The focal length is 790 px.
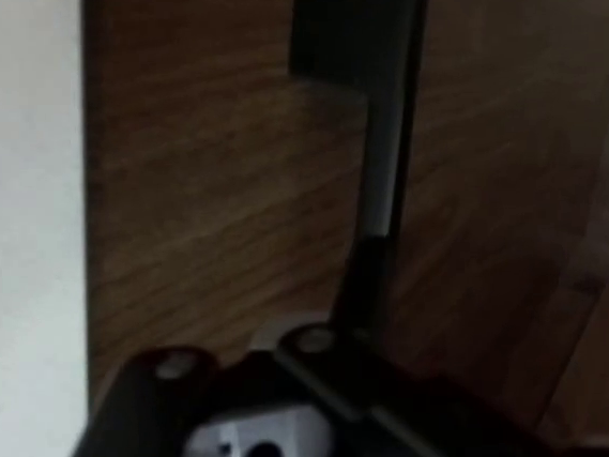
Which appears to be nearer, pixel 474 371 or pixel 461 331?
pixel 461 331

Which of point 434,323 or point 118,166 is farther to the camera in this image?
point 434,323

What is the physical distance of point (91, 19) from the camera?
0.148m

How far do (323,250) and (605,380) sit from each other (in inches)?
19.39

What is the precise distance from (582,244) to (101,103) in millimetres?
870

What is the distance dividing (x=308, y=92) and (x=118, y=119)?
7.6cm

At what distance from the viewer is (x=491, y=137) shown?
42.1 cm

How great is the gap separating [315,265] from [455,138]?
0.453 ft

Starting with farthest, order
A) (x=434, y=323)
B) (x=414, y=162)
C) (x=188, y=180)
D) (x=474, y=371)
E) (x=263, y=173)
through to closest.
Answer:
(x=474, y=371) > (x=434, y=323) > (x=414, y=162) > (x=263, y=173) > (x=188, y=180)

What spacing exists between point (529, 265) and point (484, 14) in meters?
0.327

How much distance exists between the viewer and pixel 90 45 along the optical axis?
0.150 m

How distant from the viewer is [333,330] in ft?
0.397

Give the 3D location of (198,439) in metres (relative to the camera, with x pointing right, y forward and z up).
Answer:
(-0.012, 0.102, -0.026)

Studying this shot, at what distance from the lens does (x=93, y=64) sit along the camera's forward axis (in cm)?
15.2

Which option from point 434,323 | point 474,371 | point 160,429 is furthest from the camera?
point 474,371

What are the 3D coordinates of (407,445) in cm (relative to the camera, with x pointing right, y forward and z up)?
(1.2, 8.9, -2.4)

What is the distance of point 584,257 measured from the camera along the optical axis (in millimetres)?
975

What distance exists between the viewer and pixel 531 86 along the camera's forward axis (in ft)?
1.544

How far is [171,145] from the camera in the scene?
0.179 metres

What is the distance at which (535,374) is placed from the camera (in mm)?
669

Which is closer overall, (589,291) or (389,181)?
(389,181)

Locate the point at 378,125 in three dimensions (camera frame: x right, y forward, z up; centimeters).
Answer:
(1.9, 20.4, 2.7)
